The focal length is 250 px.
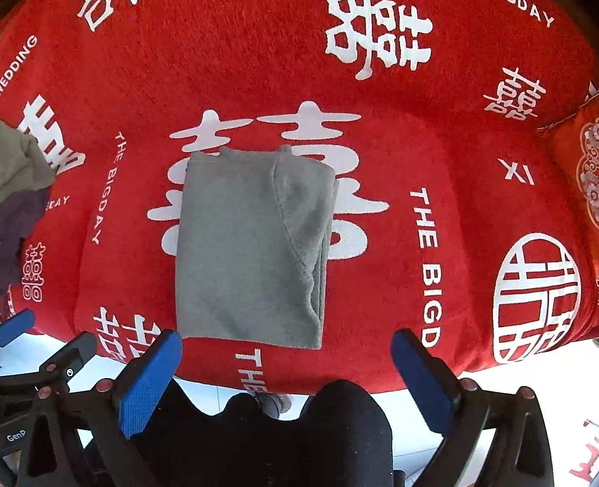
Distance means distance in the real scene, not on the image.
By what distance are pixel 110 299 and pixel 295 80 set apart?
530 mm

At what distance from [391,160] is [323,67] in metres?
0.197

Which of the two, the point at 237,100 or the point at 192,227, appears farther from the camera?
the point at 237,100

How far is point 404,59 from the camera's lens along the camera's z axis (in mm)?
301

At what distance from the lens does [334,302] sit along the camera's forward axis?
0.332m

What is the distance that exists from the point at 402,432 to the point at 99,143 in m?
1.434

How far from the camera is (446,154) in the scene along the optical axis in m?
0.397

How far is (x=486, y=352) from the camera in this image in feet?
1.005

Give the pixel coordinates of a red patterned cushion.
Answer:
(591,177)

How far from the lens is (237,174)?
332mm

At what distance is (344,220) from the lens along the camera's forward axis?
0.353 m

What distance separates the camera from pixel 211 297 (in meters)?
0.299

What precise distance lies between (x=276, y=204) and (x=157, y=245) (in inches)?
8.77

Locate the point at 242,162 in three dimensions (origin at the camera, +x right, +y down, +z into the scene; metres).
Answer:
(-0.081, -0.118, 0.340)

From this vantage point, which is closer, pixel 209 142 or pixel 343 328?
pixel 343 328

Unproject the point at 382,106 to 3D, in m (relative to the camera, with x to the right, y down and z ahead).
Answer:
(0.163, -0.266, 0.410)

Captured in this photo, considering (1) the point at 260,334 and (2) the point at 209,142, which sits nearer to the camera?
(1) the point at 260,334

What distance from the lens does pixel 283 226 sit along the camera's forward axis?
11.93 inches
